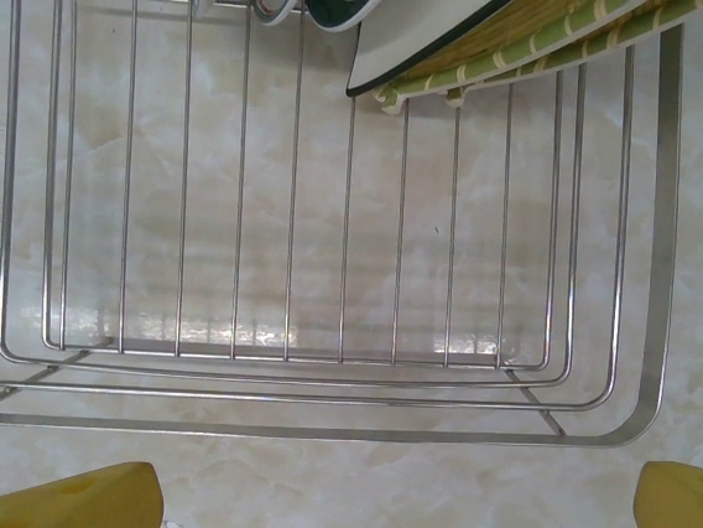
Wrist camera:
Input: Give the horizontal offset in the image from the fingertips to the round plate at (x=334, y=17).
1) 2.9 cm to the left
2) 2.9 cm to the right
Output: 1
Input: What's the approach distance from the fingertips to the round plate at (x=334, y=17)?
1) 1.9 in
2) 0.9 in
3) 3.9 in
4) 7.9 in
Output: 4
